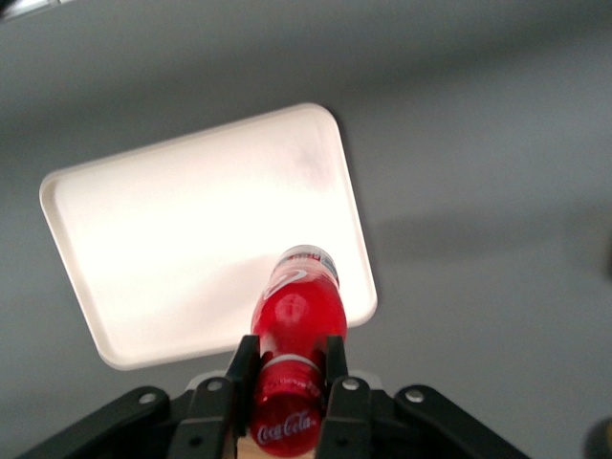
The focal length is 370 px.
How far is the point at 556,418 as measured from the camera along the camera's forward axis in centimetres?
47.6

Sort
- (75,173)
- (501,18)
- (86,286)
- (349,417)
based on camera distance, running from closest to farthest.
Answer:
(349,417) < (501,18) < (75,173) < (86,286)

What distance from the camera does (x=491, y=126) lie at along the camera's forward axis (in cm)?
40.6

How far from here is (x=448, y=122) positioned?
0.408 metres

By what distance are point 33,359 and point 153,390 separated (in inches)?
20.80

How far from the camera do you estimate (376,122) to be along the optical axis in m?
0.412

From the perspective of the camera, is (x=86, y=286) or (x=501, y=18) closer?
(x=501, y=18)

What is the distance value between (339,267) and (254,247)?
10.6 cm

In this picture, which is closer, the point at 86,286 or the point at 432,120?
the point at 432,120

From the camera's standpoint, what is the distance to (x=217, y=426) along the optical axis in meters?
0.086

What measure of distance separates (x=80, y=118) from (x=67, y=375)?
0.346 metres

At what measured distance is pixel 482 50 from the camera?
0.390 metres

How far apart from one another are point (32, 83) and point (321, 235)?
0.379 metres

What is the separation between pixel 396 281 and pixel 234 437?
1.197 ft

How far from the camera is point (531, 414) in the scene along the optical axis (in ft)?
1.565

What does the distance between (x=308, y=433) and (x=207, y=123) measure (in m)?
0.376

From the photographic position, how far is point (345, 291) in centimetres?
45.3

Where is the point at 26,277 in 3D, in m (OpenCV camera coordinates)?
(-0.370, 0.062, 0.475)

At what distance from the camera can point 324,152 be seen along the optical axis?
42.0cm

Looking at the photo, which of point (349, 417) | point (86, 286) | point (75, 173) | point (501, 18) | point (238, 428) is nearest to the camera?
point (349, 417)

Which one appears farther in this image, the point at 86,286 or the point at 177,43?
the point at 86,286

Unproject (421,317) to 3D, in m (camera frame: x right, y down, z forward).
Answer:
(0.138, 0.109, 0.457)

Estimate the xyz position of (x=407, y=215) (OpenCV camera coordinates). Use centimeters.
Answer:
(11.4, -1.7, 43.2)
